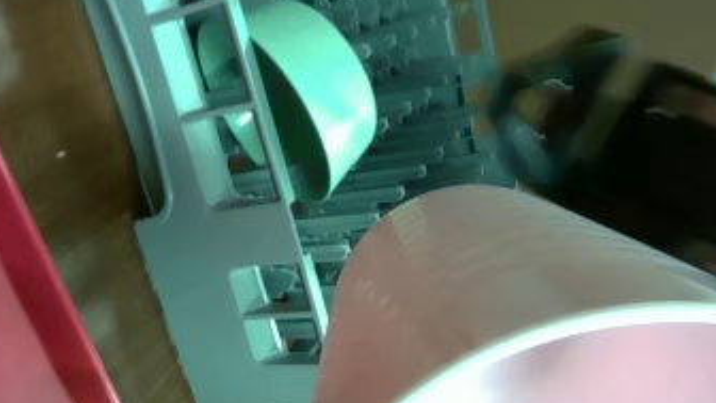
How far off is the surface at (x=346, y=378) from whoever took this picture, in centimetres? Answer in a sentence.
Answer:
The distance from the camera to the surface at (x=346, y=378) is 8.4 centimetres.
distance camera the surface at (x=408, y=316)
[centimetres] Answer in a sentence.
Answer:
The surface at (x=408, y=316) lies at roughly 8.5 centimetres from the camera.
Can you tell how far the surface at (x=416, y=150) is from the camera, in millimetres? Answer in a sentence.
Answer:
In camera coordinates, the surface at (x=416, y=150) has a depth of 574 millimetres.
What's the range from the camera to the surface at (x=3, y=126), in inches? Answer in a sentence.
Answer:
In this image, the depth of the surface at (x=3, y=126) is roughly 12.5 inches.
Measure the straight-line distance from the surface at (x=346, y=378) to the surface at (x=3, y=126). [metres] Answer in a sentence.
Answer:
A straight line from the surface at (x=346, y=378) to the surface at (x=3, y=126) would be 0.294 metres long.
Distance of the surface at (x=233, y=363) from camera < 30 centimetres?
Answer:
no
